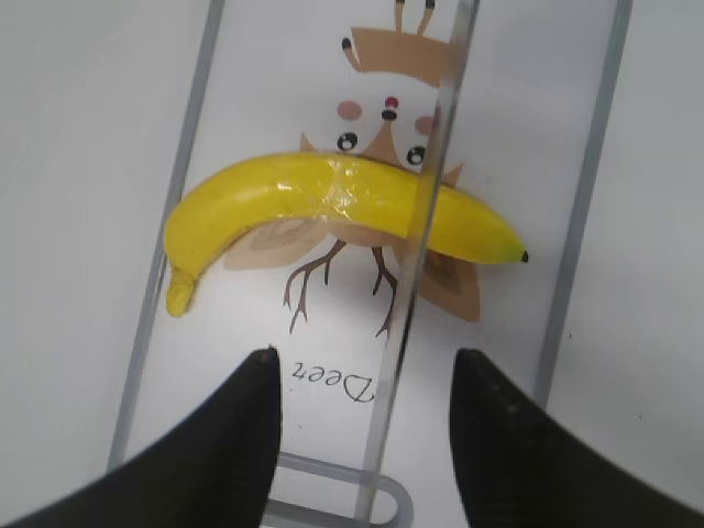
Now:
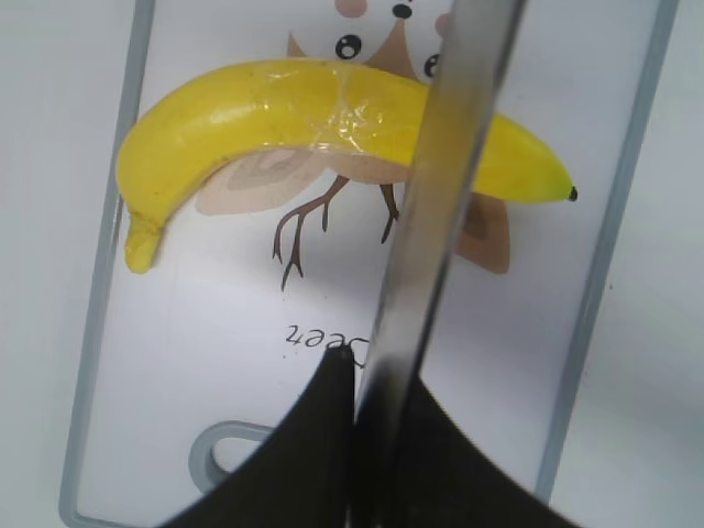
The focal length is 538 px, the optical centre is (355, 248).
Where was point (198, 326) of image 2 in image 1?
[221, 361]
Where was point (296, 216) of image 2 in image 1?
[303, 272]
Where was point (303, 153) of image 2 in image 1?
[309, 222]
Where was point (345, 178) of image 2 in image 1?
[343, 242]
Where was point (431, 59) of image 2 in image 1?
[412, 150]
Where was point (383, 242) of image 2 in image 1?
[374, 294]
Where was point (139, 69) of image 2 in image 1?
[185, 158]
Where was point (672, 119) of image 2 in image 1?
[612, 197]
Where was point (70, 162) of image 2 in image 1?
[128, 228]
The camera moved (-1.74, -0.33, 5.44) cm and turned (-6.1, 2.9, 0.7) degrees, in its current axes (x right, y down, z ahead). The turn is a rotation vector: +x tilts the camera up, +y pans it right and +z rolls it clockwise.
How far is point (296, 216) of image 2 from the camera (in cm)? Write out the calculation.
In image 1: (303, 272)
Lens distortion: small
Without the rotation = (303, 272) rotated by (6.1, -2.9, -0.7) degrees = (275, 215)
Shift in x = 275 - 296 = -21 px
Pixels from centre = 275 - 355 = -80 px
Depth = (focal length × move right - pixels from centre × move ahead) / shift = (538 × (-1.74) - (-80) × 5.44) / (-21) = (-936.12 - (-435.2)) / (-21) = -500.92 / (-21) = 23.9 cm
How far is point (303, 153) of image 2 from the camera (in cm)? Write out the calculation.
In image 1: (309, 222)
Lens distortion: small
Without the rotation = (309, 222) rotated by (6.1, -2.9, -0.7) degrees = (280, 164)
Shift in x = 280 - 303 = -23 px
Pixels from centre = 280 - 355 = -75 px
Depth = (focal length × move right - pixels from centre × move ahead) / shift = (538 × (-1.74) - (-75) × 5.44) / (-23) = (-936.12 - (-408)) / (-23) = -528.12 / (-23) = 23.0 cm
